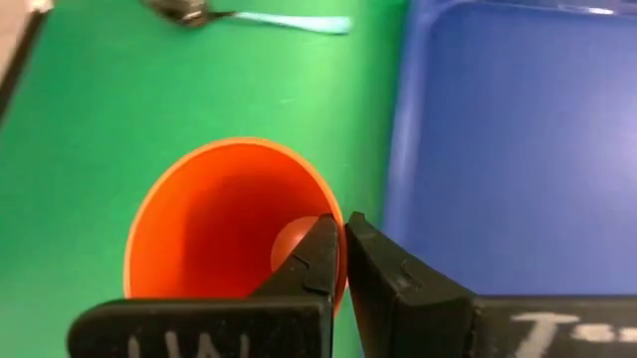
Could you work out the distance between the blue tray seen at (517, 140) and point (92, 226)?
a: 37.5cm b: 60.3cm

a: 37.5cm

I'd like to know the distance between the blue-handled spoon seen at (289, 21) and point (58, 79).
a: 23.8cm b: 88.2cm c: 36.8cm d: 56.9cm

a: 23.8cm

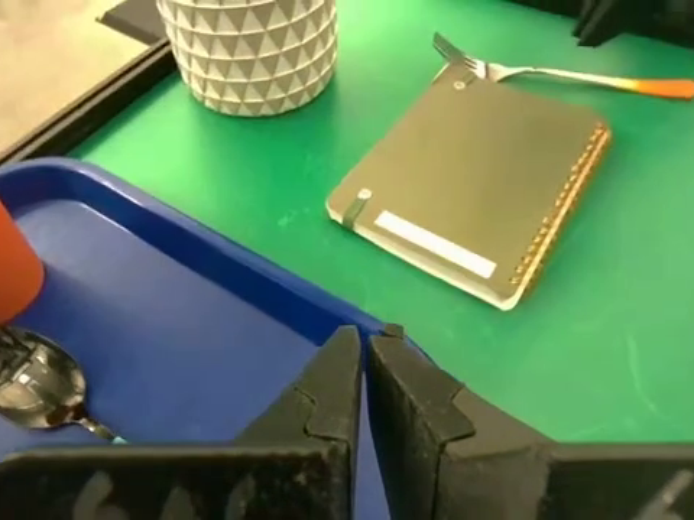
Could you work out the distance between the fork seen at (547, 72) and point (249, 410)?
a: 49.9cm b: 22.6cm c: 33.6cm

c: 33.6cm

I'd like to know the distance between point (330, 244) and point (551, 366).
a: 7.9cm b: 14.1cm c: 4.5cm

b: 14.1cm

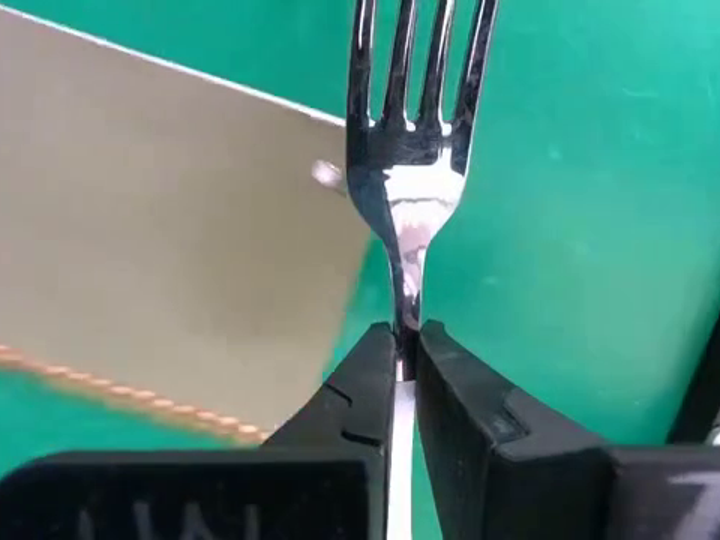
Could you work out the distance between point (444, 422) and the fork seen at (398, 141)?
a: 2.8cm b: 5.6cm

b: 5.6cm

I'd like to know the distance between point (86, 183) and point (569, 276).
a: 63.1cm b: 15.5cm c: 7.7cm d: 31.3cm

b: 15.5cm

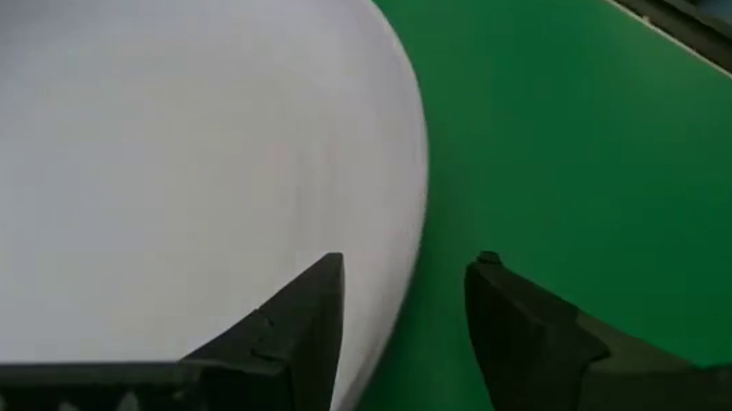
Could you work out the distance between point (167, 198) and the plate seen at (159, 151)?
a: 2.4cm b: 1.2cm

a: 2.4cm

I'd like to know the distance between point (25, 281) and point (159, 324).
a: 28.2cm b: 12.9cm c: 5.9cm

c: 5.9cm

